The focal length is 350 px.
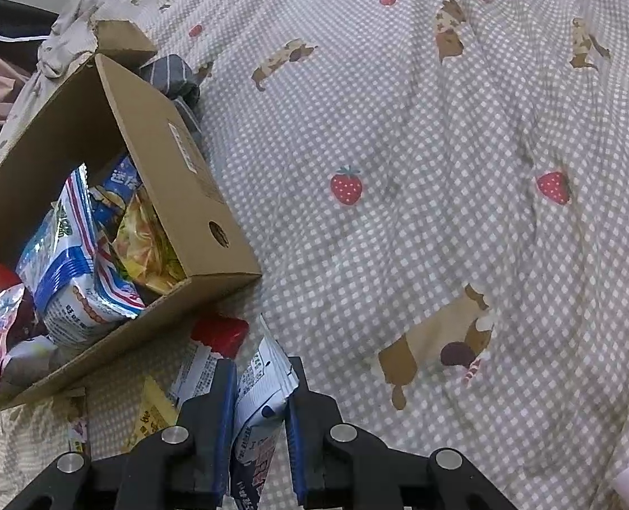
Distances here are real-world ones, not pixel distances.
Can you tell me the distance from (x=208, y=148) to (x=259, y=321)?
0.584ft

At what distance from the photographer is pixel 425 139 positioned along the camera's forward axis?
8.25 inches

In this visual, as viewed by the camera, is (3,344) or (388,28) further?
(388,28)

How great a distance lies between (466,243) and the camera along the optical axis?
7.01 inches

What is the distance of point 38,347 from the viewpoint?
0.198 meters

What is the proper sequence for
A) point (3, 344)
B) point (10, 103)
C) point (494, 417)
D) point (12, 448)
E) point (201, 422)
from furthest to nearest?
point (10, 103) > point (12, 448) > point (3, 344) > point (494, 417) > point (201, 422)

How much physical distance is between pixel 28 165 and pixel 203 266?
0.209 meters

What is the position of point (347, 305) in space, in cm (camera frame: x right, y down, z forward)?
(1.9, 2.9, 19.5)

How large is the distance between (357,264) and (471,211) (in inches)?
2.94

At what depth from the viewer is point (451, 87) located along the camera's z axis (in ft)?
0.656

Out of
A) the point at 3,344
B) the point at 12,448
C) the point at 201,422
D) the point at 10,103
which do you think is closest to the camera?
the point at 201,422

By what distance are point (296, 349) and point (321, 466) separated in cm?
13.3

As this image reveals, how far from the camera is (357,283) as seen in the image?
0.650 feet

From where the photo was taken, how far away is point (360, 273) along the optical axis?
201 millimetres

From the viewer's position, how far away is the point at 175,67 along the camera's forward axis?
0.292 metres

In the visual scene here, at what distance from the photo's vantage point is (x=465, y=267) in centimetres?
17.5

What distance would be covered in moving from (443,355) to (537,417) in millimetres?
65

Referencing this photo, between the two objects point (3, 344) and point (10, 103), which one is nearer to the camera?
point (3, 344)

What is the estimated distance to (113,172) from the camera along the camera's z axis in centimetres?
23.8

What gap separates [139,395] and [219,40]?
405mm

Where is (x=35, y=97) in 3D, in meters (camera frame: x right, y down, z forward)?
(-0.715, -0.453, 0.628)

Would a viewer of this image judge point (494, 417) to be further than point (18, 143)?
No

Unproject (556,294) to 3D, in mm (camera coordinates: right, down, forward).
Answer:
(130, 17, 150)
